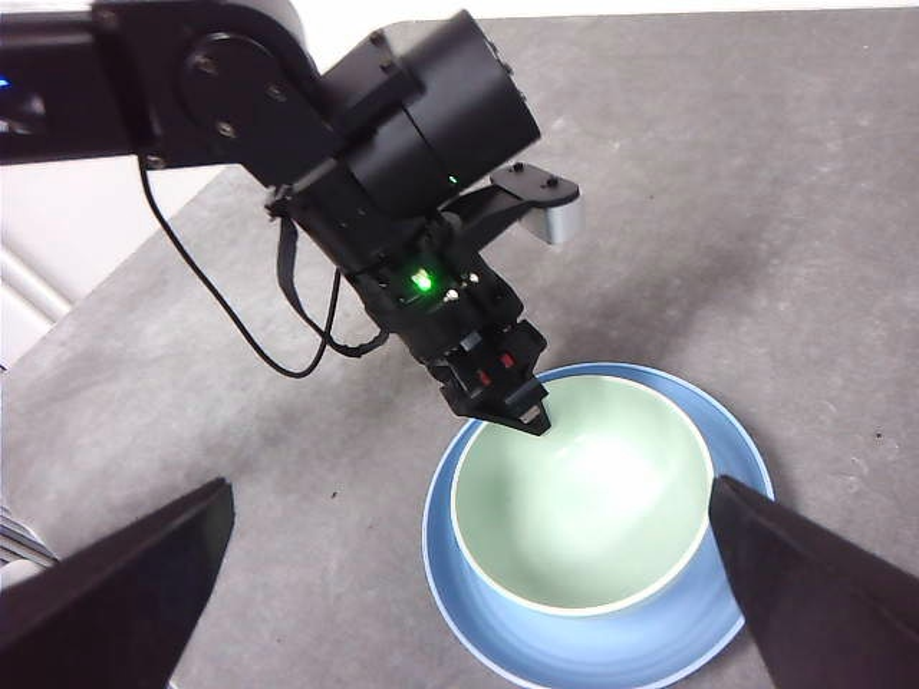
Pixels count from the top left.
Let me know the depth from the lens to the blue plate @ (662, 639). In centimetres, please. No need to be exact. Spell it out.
thirty-three centimetres
